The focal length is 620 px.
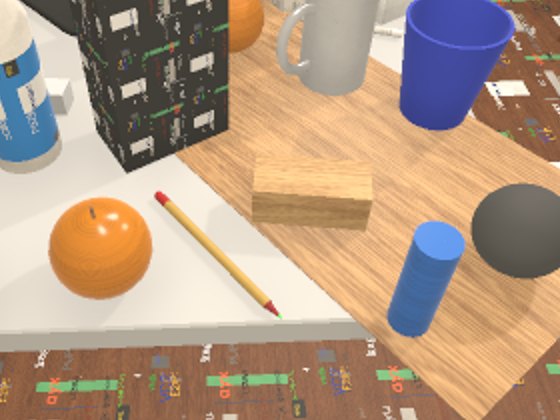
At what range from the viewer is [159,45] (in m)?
0.45

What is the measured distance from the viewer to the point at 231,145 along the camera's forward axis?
1.793ft

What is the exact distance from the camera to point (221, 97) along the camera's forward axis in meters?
0.52

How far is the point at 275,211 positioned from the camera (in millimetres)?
480

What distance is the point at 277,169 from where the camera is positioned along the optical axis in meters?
0.48

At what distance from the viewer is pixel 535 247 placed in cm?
42.8

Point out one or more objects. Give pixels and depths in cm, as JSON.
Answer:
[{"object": "cylinder", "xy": [425, 277], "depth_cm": 38.4}, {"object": "ball", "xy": [525, 231], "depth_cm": 42.8}]

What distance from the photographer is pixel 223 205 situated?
1.648ft
